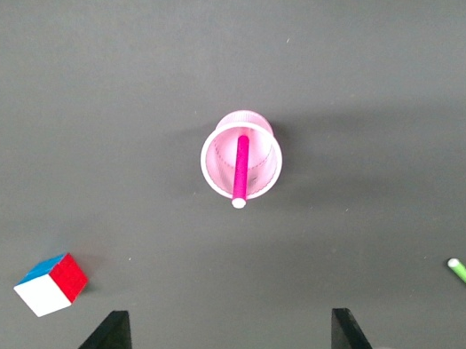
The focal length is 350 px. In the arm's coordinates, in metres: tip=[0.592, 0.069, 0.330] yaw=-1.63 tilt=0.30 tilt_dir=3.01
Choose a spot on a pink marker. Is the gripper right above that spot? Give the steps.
Pink marker: pixel (241, 170)
Spot straight below the gripper: (248, 173)
Offset right in the image ~ -0.008 m
Offset up in the image ~ 0.004 m
Image right, in the arm's axes = (cos(yaw), sin(yaw)) = (cos(-1.63), sin(-1.63)) = (-0.059, -0.998)
Image up, in the arm's axes = (-sin(yaw), cos(yaw)) = (0.998, -0.059)
Move = offset right * image right + offset up * image up = -0.008 * (-0.059, -0.998) + 0.004 * (0.998, -0.059) = (0.004, 0.008) m
New position = tip + move = (0.592, 0.069) + (0.004, 0.008) = (0.596, 0.077) m
Distance to move = sqrt(0.004**2 + 0.008**2) = 0.009 m
Lined up (within 0.02 m)? 0.009 < 0.02, so yes
